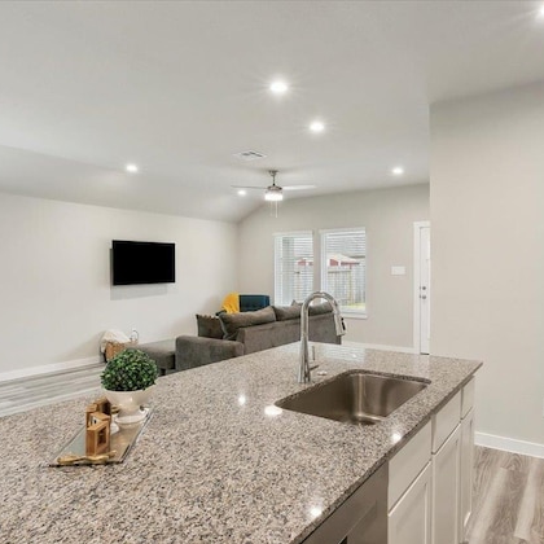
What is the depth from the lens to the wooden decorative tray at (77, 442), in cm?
109.7
